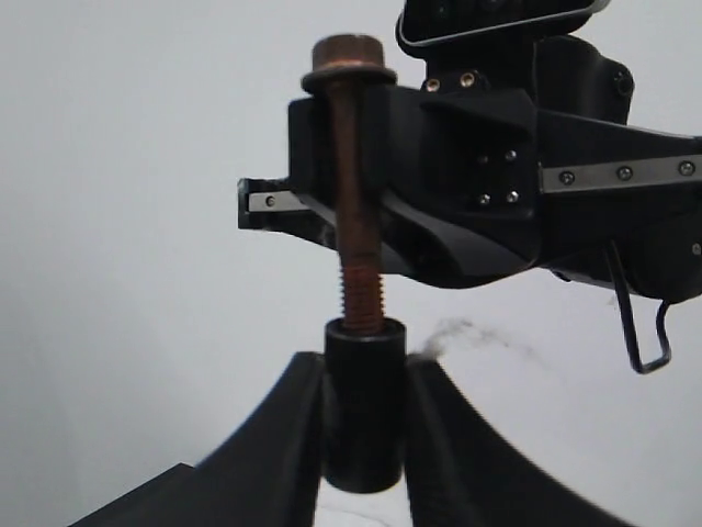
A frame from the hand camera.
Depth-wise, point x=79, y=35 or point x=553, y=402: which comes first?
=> point x=553, y=402
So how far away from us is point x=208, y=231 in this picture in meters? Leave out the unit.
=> 0.748
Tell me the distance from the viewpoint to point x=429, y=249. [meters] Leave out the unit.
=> 0.174
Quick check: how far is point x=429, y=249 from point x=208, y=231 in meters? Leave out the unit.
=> 0.615
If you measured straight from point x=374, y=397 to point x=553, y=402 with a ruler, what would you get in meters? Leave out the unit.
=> 0.574
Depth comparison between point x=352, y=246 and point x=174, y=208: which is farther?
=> point x=174, y=208
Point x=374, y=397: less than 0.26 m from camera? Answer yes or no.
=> yes
